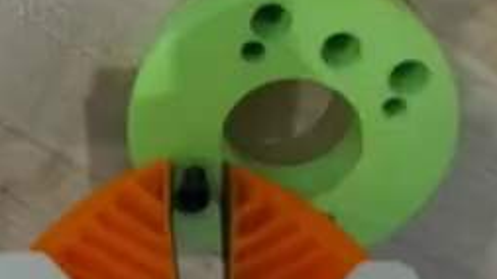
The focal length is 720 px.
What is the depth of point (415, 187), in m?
0.200
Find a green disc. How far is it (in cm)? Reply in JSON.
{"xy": [293, 20], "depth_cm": 17.6}
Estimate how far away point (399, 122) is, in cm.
18.9
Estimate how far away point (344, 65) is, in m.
0.182
